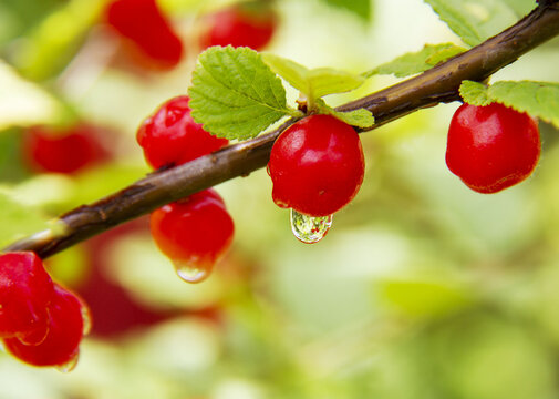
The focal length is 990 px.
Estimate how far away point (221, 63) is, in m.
0.120
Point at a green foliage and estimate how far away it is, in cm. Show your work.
Location: (236, 93)
Edges: (196, 68), (279, 119)
Size in the image = sqrt((279 - 196)^2 + (119 - 68)^2) = 97 px
Real size: about 1.2 cm
Distance from the camera = focal length * real size / size in the image = 990 * 1.2 / 97 = 12.2 cm
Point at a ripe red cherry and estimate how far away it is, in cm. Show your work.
Location: (317, 165)
Edges: (293, 208), (341, 121)
Size in the image = sqrt((341 - 293)^2 + (208 - 121)^2) = 99 px
Real size: about 1.2 cm
Distance from the camera = focal length * real size / size in the image = 990 * 1.2 / 99 = 12.0 cm
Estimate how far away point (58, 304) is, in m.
0.133
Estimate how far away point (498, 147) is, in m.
0.122
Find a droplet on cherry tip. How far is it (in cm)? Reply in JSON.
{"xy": [309, 226], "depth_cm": 13.6}
